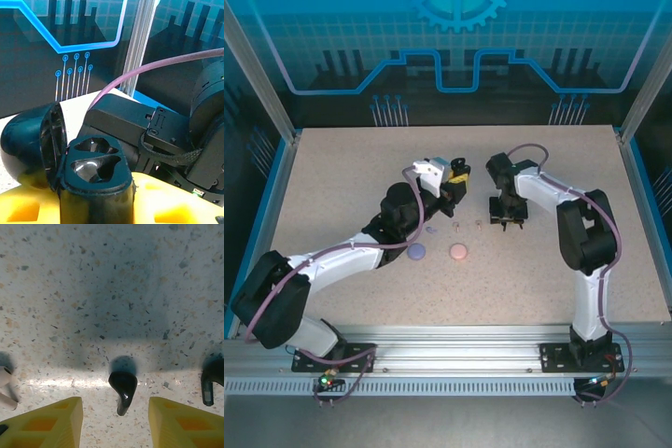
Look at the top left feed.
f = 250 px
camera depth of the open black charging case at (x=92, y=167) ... 7.4cm
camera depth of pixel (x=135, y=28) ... 75.3cm
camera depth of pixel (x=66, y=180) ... 6.5cm
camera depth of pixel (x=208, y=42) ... 64.9cm
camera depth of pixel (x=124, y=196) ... 6.4cm
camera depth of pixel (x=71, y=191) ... 6.2cm
